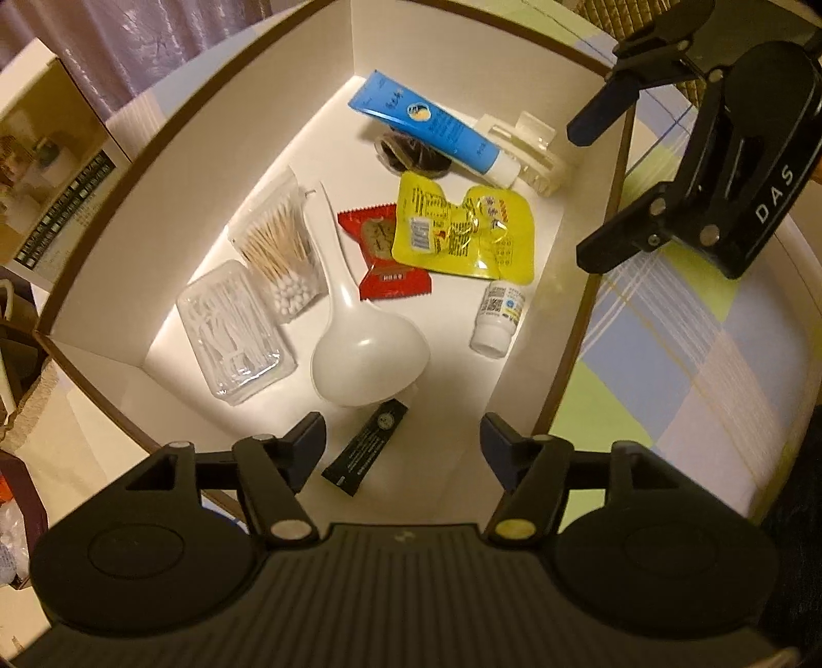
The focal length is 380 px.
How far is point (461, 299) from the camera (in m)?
0.27
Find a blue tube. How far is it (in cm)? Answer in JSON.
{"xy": [431, 128], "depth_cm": 25.6}
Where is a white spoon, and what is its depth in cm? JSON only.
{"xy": [360, 350], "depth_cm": 23.7}
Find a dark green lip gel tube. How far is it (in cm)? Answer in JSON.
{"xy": [365, 446], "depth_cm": 22.9}
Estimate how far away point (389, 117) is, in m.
0.25
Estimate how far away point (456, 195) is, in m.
0.29
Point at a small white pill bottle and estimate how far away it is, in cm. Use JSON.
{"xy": [497, 319], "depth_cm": 23.5}
